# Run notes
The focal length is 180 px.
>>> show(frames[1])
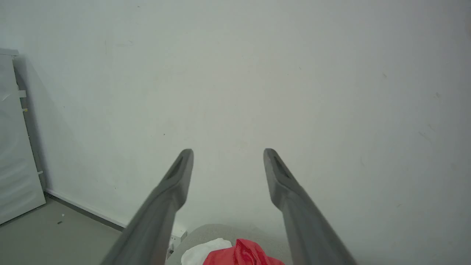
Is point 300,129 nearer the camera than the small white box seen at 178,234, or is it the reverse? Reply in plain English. I'd say point 300,129.
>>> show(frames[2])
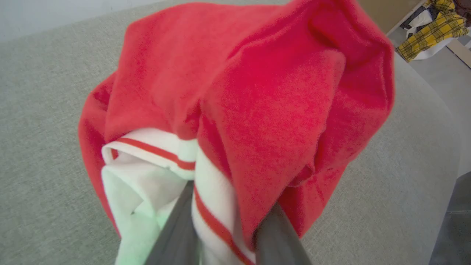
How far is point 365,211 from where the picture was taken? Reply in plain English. About 17.1 centimetres.
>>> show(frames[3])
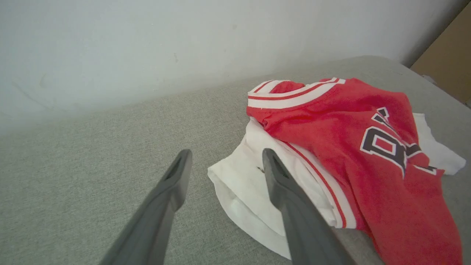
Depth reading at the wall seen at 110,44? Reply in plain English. The wall seen at 110,44 sits about 30.4 centimetres away.
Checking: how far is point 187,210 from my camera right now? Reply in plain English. Close to 16.5 centimetres.
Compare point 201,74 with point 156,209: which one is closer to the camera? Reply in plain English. Point 156,209 is closest.
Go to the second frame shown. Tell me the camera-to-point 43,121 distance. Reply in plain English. Estimated at 13.9 centimetres.
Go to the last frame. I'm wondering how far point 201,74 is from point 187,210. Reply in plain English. About 32.3 centimetres.
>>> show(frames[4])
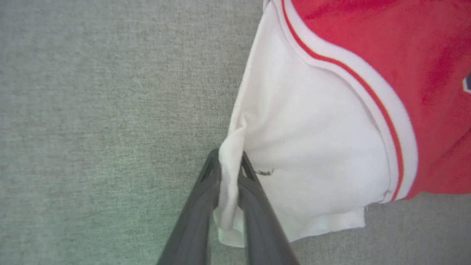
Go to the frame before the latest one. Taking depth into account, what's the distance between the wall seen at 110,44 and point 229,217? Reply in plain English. 33.4 centimetres or so.
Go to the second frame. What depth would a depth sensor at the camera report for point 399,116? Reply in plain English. Point 399,116 sits about 25.2 centimetres away.
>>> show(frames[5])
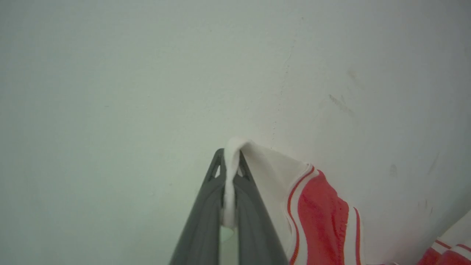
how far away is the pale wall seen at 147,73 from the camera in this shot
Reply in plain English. 12.7 centimetres from the camera.
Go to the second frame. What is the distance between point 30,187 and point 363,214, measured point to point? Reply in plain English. It comes to 27.1 centimetres.
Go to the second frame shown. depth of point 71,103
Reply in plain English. The depth is 15.2 centimetres.
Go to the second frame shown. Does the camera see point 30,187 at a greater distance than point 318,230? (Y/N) N
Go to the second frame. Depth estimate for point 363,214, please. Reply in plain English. Its depth is about 16.9 centimetres.
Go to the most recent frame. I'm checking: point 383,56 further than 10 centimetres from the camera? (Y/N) Y
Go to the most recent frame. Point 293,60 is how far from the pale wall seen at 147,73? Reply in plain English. Somewhere around 10.7 centimetres.
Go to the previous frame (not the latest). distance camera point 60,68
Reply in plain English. 8.7 centimetres or so.
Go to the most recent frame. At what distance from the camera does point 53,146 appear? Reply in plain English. It's roughly 12.9 centimetres from the lens.
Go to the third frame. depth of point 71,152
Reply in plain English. Close to 20.3 centimetres.
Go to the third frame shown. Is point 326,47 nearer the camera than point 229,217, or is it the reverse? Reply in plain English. Pretty sure it's point 229,217.
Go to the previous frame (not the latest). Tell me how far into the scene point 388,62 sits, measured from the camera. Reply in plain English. Around 11.8 centimetres.
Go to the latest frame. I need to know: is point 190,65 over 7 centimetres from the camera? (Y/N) Y
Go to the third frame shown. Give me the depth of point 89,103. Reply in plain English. Roughly 36.5 centimetres.
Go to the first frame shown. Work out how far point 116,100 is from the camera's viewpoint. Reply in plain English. It's 74.7 centimetres away.
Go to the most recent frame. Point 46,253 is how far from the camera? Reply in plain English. It's 14.8 centimetres away.
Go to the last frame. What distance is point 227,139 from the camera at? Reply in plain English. 14.5 centimetres, roughly.
